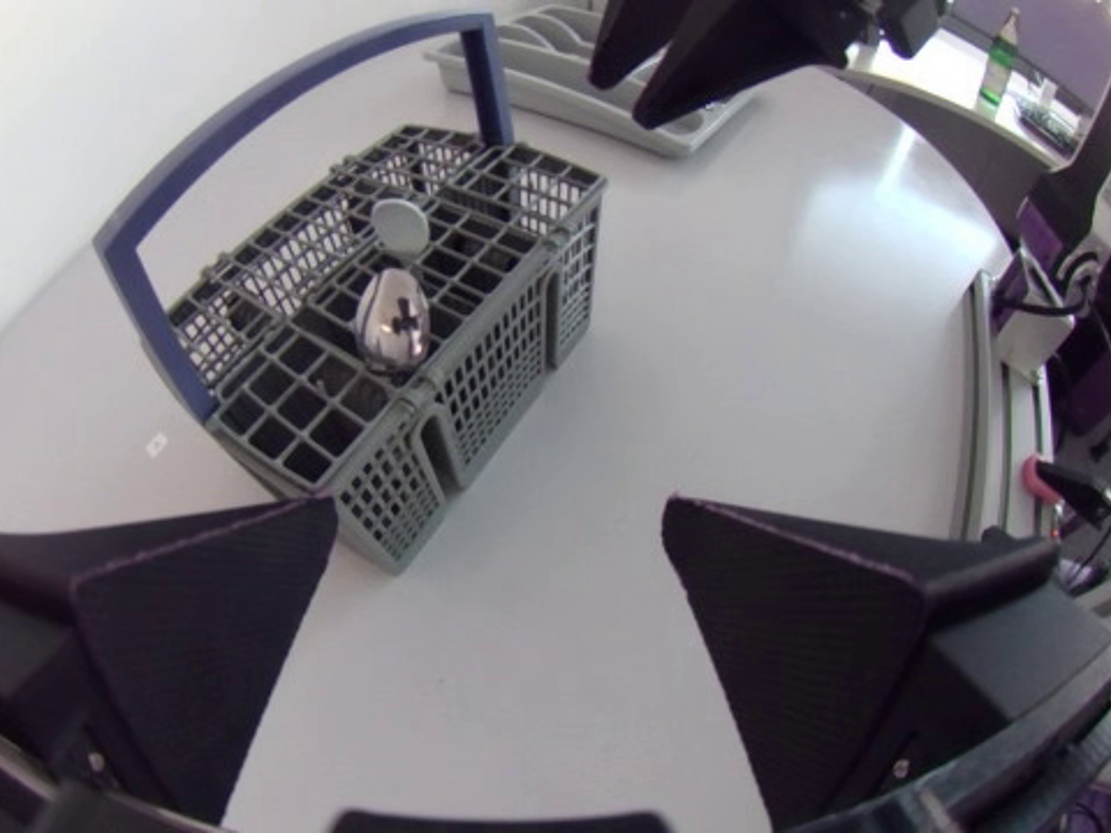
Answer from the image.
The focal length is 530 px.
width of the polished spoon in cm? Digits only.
2.8
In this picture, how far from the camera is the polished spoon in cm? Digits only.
18.8
